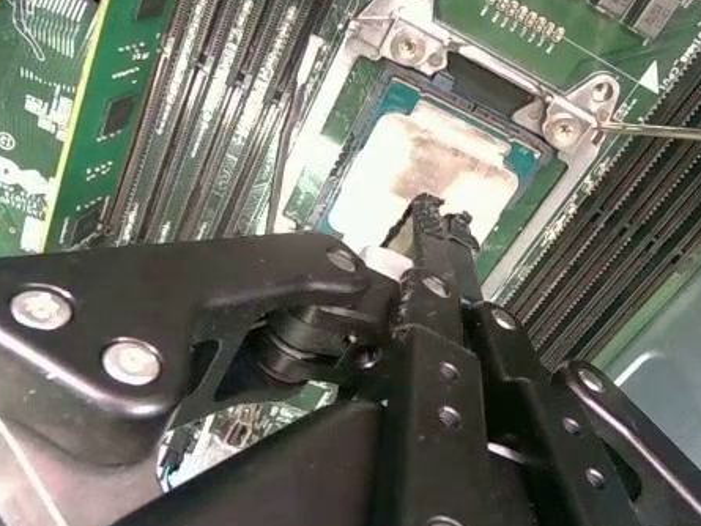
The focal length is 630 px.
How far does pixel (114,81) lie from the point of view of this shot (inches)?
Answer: 5.7 in
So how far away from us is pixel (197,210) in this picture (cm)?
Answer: 18.6 cm
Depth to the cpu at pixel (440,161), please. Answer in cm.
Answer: 16.7 cm
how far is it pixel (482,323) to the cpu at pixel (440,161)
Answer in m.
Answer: 0.061 m
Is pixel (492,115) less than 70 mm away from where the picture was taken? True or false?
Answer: False
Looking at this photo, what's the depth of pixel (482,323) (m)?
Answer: 0.120 m
